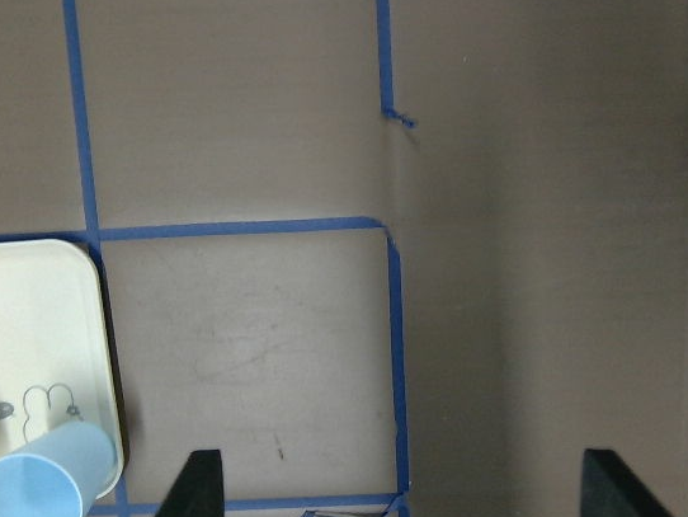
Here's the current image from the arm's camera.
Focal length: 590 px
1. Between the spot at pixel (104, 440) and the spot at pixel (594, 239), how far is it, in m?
0.424 meters
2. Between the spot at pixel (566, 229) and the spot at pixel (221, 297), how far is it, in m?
0.282 meters
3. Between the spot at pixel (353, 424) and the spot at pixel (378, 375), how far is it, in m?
0.048 meters
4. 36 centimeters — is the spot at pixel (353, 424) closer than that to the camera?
no
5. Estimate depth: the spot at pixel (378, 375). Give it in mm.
485 millimeters
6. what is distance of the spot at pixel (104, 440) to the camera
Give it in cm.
48.2 centimeters
